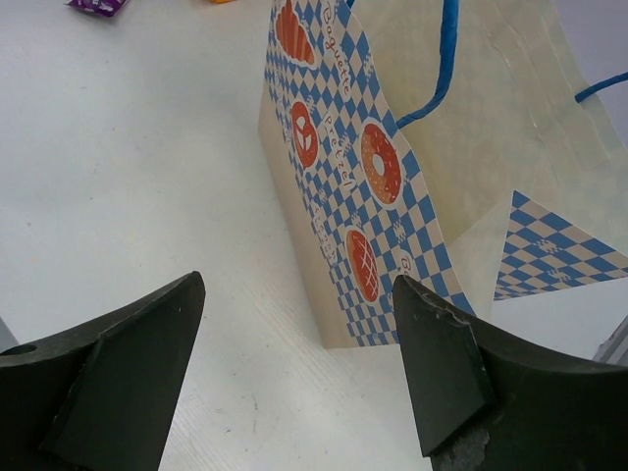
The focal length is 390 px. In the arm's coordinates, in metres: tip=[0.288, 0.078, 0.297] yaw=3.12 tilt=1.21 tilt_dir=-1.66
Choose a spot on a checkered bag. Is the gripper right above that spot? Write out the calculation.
Checkered bag: at (442, 201)
Going straight down, the gripper lands at: (263, 337)
Offset right in the image ≈ 0.179 m
Offset up in the image ≈ 0.139 m
Image right, in the arm's axes = (cos(yaw), sin(yaw)) = (cos(3.12), sin(3.12)) = (-1.000, 0.022)
Image up, in the arm's axes = (-sin(yaw), cos(yaw)) = (-0.022, -1.000)
Move = offset right * image right + offset up * image up = 0.179 * (-1.000, 0.022) + 0.139 * (-0.022, -1.000) = (-0.182, -0.135) m
Goal = tip + move = (0.288, 0.078) + (-0.182, -0.135) = (0.106, -0.057) m
Length of the move = sqrt((-0.182)^2 + (-0.135)^2) = 0.227 m
Lined up (within 0.02 m)? 0.227 >= 0.02, so no
